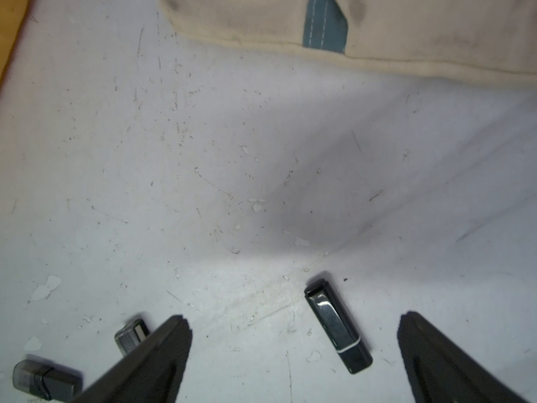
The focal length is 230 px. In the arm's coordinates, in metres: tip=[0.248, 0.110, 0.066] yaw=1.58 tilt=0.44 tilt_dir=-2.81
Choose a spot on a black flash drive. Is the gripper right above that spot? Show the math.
Black flash drive: pixel (321, 297)
Going straight down, the gripper lands at: (305, 276)
Error right in the picture ≈ 0.010 m
Error up in the picture ≈ -0.008 m
Picture right, in the arm's axes = (cos(yaw), sin(yaw)) = (cos(1.58), sin(1.58)) = (-0.009, 1.000)
Picture up, in the arm's axes = (-sin(yaw), cos(yaw)) = (-1.000, -0.009)
Move = error right × picture right + error up × picture up = 0.010 × (-0.009, 1.000) + (-0.008) × (-1.000, -0.009) = (0.008, 0.010) m
New position = tip + move = (0.248, 0.110) + (0.008, 0.010) = (0.256, 0.120) m
Distance to move = √(0.008² + 0.010²) = 0.013 m
Lined up (within 0.02 m)? 0.013 < 0.02, so yes
